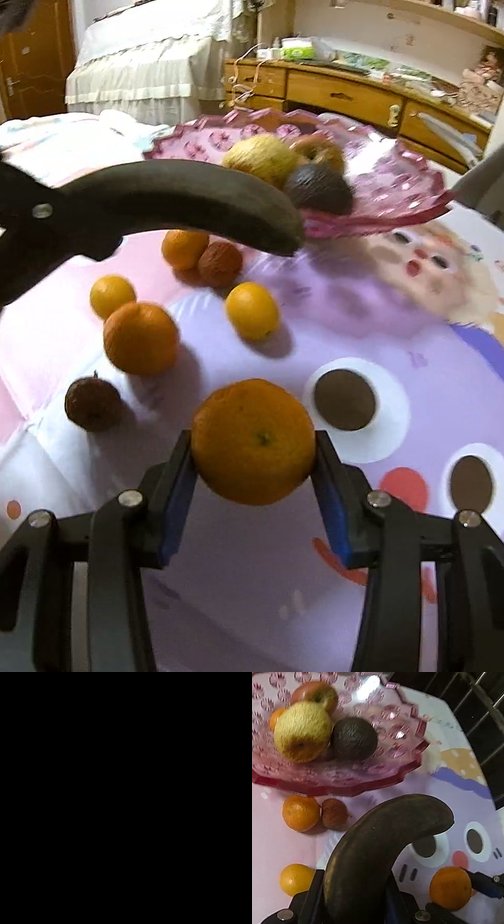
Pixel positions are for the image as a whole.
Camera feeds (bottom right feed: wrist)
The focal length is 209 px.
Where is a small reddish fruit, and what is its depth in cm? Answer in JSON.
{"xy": [334, 813], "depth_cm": 21.5}
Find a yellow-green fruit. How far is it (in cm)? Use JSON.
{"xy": [303, 731], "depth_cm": 19.2}
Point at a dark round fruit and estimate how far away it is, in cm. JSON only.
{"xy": [354, 739], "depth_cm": 21.0}
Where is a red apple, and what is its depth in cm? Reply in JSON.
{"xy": [318, 694], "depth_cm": 23.4}
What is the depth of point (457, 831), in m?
0.277
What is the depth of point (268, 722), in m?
0.253
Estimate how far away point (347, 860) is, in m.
0.097
